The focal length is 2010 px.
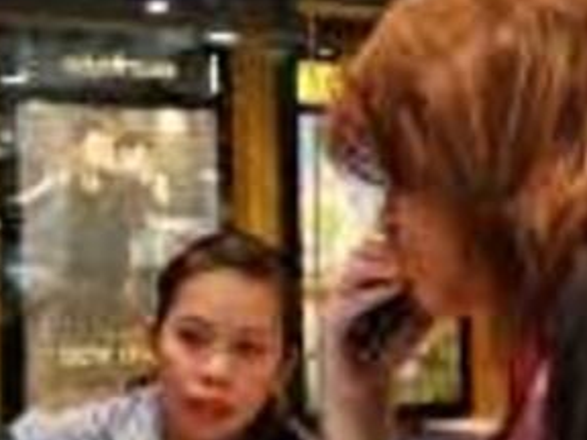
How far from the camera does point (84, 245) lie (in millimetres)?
4221

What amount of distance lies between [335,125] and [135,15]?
3108 millimetres

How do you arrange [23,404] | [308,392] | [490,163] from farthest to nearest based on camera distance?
[23,404] → [308,392] → [490,163]

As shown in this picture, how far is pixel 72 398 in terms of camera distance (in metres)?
3.90

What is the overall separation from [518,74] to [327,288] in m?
0.66

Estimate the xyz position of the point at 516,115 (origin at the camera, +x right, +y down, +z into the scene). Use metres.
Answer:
(0.12, -0.05, 1.05)

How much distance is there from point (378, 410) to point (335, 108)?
1.61 ft

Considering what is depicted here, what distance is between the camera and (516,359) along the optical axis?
109 cm

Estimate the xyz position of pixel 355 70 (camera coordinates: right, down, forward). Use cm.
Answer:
(3, -8, 112)

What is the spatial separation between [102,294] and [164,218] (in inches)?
10.3

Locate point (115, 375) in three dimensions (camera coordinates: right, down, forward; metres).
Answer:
(-0.36, 0.32, 4.09)

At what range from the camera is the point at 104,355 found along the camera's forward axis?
13.5ft

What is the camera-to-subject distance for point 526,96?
41.2 inches

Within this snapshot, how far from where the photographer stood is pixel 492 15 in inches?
42.1

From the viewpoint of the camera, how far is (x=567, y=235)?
1011 mm

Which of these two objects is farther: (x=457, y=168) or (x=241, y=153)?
(x=241, y=153)

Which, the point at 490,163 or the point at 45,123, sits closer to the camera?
the point at 490,163

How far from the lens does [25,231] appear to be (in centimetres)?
413

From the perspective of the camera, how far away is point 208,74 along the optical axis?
14.5ft

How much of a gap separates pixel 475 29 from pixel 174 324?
1.56m

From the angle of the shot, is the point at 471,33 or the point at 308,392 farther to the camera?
the point at 308,392

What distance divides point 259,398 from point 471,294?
1486mm

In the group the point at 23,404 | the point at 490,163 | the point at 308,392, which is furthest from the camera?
the point at 23,404
